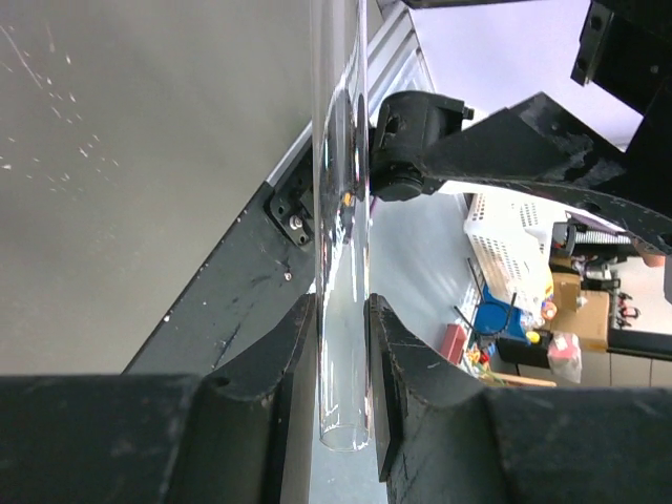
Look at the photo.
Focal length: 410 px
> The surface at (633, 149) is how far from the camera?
17.6 cm.
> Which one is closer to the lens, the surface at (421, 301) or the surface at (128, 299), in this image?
The surface at (128, 299).
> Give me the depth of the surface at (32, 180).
23.2 cm.
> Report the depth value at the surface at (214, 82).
33.0 cm.
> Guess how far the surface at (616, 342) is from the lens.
390.4 cm.
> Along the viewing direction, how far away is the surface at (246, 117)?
35.8 cm.
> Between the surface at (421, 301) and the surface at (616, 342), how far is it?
418.9 cm.
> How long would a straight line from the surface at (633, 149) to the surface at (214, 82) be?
29.2 cm.
